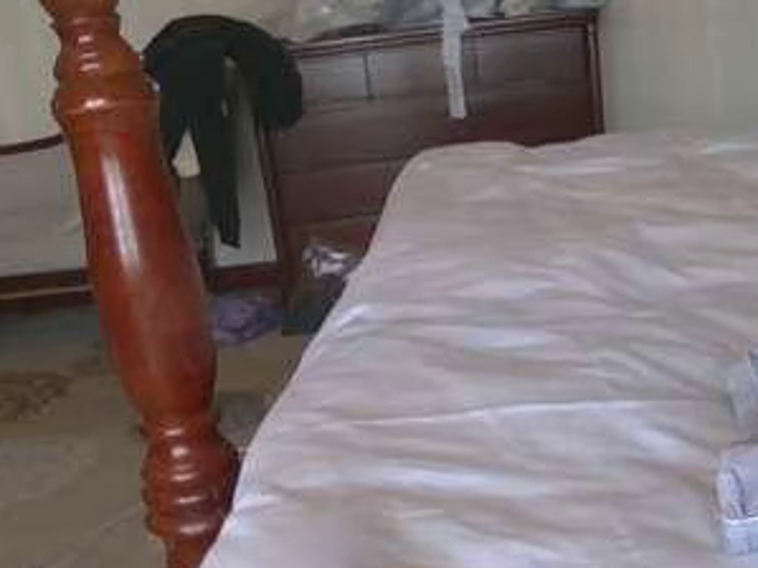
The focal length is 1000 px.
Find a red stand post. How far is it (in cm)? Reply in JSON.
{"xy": [122, 181], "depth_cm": 84.5}
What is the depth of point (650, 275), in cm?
88.2
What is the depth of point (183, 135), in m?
3.010
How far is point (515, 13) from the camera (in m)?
3.294
